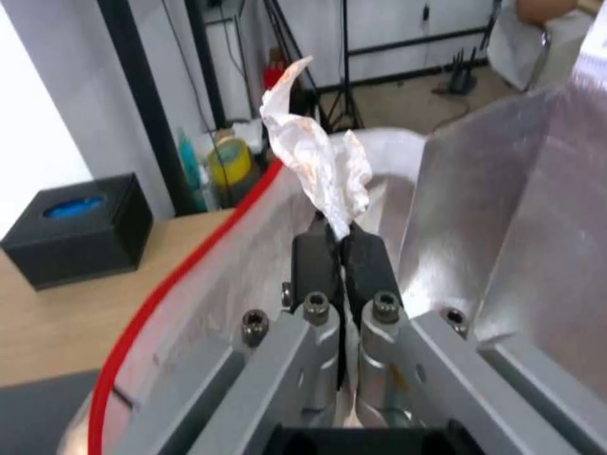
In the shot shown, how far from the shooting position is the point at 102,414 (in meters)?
0.133

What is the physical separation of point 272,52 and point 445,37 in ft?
4.955

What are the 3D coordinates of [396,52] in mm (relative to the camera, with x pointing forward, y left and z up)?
(2714, -812, 1164)

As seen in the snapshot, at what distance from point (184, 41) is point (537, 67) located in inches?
61.22

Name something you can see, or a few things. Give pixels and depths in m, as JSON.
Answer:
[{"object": "black rectangular box", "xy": [79, 227], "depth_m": 0.542}, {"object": "crumpled white tissue", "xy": [322, 164], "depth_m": 0.127}]

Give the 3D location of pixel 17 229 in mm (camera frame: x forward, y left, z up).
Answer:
(554, 516, -1)

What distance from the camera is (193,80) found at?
3.957ft

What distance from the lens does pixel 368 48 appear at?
2695 millimetres

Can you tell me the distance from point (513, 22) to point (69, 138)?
1.894 meters

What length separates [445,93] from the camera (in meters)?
2.619

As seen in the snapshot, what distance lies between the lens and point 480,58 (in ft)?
9.034

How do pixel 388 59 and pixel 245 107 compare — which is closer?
pixel 245 107

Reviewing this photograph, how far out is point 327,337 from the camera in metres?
0.089

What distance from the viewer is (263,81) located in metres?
2.372

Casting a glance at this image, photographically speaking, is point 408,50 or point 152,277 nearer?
point 152,277

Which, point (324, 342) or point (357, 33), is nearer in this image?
point (324, 342)

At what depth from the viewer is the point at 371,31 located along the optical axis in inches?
104.33

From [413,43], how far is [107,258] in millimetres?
2792
